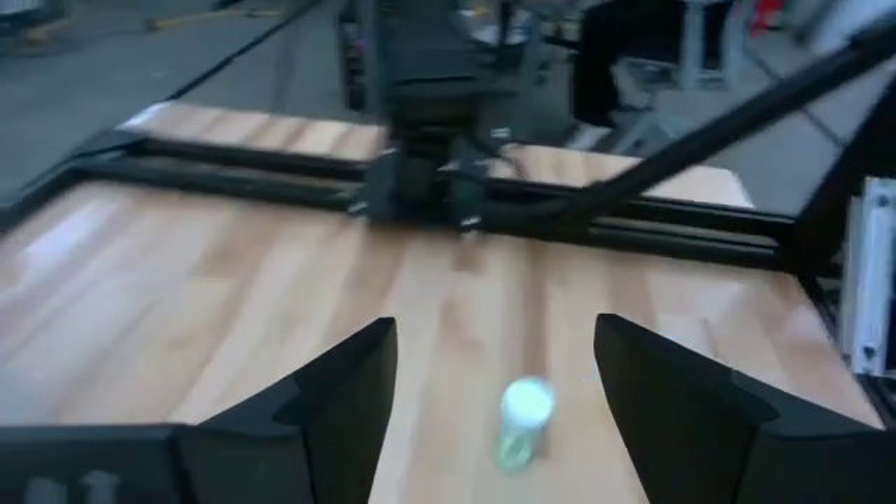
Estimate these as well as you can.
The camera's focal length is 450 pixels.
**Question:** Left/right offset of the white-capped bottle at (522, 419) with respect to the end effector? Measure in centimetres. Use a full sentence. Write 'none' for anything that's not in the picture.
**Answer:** Measured left/right from the fingertips, the white-capped bottle at (522, 419) sits 2.7 centimetres to the right.

